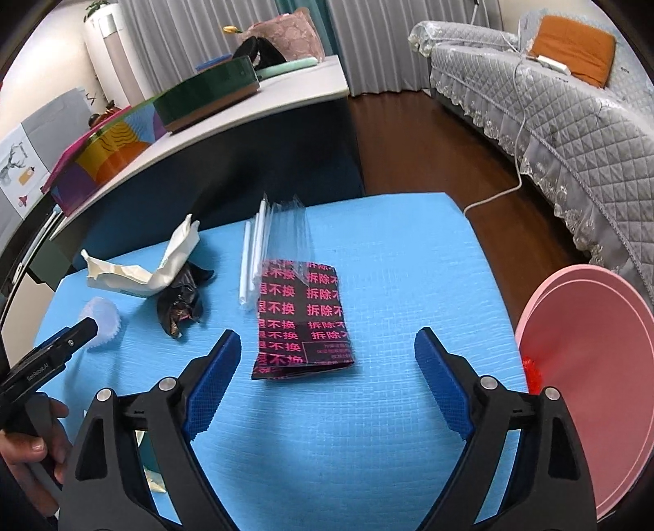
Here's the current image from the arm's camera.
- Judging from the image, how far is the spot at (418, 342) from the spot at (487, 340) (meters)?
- 0.05 m
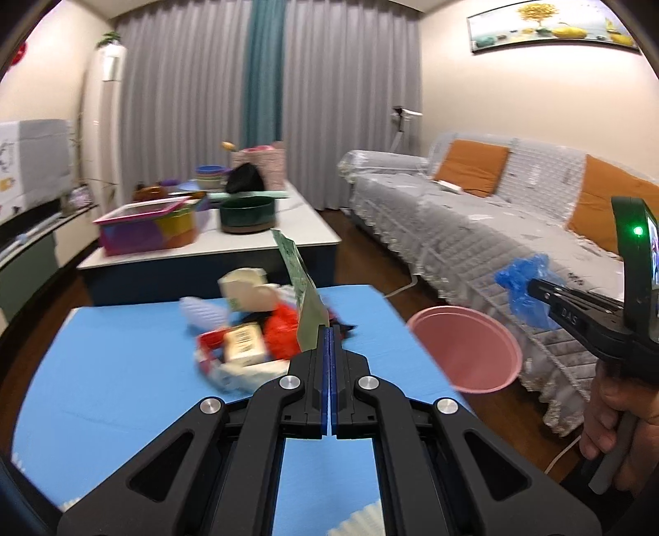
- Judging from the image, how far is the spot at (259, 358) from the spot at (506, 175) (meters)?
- 1.61 m
